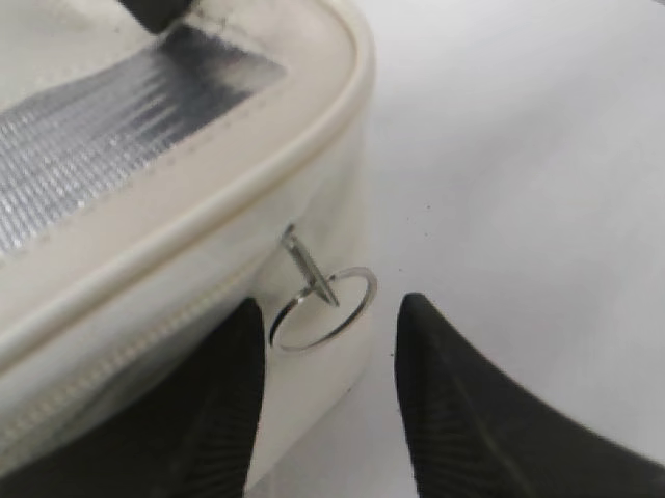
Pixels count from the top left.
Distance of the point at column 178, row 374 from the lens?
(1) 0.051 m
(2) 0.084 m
2
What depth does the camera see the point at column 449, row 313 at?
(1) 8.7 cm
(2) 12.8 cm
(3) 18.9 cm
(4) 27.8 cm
3
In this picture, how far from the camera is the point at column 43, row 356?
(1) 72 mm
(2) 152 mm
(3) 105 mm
1
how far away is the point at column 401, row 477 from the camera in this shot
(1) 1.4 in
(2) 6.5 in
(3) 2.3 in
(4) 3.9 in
2
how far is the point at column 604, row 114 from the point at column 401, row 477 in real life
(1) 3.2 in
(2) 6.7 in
2
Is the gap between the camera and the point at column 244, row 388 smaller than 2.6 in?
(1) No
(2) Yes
1
